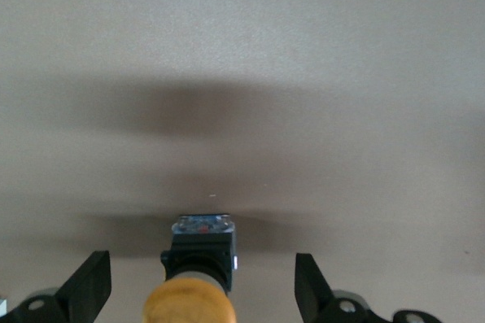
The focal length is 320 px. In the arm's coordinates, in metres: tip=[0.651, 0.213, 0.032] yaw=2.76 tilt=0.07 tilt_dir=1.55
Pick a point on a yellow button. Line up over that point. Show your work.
Yellow button: at (189, 313)
Spot straight below the gripper: (205, 261)
Offset right in the image ~ -0.005 m
Offset up in the image ~ 0.001 m
Image right, in the arm's axes = (cos(yaw), sin(yaw)) = (cos(2.76), sin(2.76)) = (-0.928, 0.372)
Image up, in the arm's axes = (-sin(yaw), cos(yaw)) = (-0.372, -0.928)
Move = offset right * image right + offset up * image up = -0.005 * (-0.928, 0.372) + 0.001 * (-0.372, -0.928) = (0.004, -0.003) m
New position = tip + move = (0.651, 0.213) + (0.004, -0.003) = (0.655, 0.210) m
Distance to move = sqrt(0.004**2 + (-0.003)**2) = 0.005 m
Lined up already (within 0.02 m)? 0.005 < 0.02, so yes
